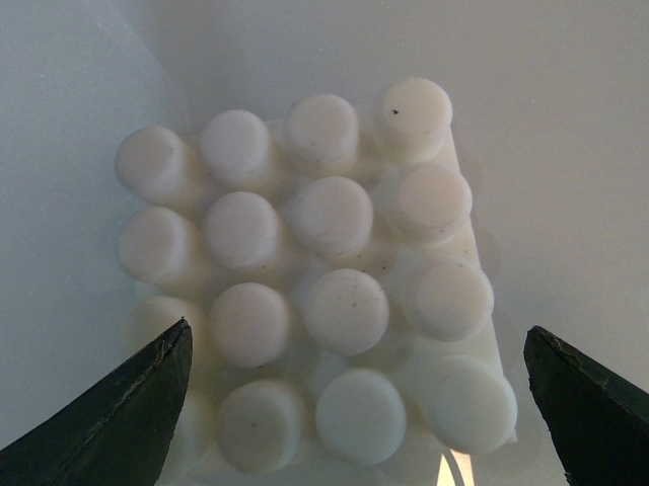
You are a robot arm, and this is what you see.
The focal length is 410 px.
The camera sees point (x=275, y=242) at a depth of 136 mm.
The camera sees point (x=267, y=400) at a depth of 123 mm.
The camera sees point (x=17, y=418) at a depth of 156 mm.
